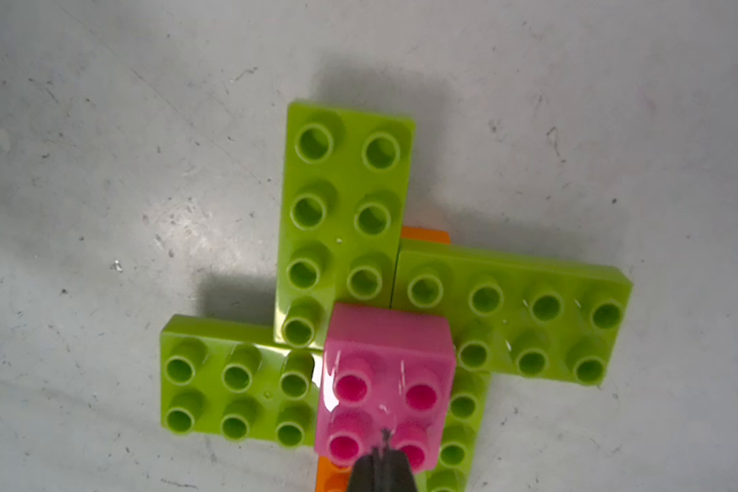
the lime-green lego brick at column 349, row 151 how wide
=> 3.0 cm
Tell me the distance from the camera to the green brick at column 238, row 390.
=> 13.0 cm
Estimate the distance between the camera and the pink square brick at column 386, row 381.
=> 11.3 cm
